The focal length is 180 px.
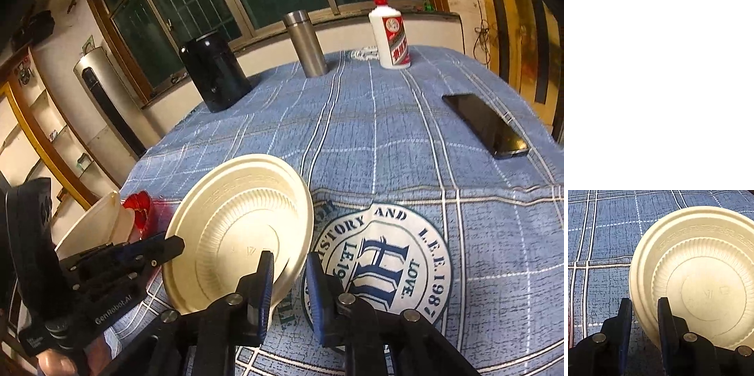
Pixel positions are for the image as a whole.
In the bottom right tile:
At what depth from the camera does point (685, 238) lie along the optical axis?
0.558ft

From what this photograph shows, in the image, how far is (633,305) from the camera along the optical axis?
12.3cm

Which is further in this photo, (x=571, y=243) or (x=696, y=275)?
(x=571, y=243)

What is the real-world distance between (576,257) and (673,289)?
13.2 cm

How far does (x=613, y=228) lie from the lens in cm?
24.8

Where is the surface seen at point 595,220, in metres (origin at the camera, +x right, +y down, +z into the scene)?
(-0.102, -0.096, 0.255)

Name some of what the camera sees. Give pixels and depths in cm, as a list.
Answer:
- blue checked tablecloth (610, 205): 27.4 cm
- cream plate (715, 287): 17.4 cm

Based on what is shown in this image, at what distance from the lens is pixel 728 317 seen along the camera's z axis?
16.4 cm

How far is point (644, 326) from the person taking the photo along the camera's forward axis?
0.120 m

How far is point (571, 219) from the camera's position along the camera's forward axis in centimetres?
25.2

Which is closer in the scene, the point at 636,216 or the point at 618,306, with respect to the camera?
the point at 618,306

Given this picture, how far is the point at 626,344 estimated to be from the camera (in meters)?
0.084

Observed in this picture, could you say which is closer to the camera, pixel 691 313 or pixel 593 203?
pixel 691 313

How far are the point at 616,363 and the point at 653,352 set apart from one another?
0.094m

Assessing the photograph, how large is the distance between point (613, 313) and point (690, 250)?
0.100 meters

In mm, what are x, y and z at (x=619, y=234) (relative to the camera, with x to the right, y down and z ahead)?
(-58, -68, 242)

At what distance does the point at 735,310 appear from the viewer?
0.549 feet

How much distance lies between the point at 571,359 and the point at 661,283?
109 millimetres
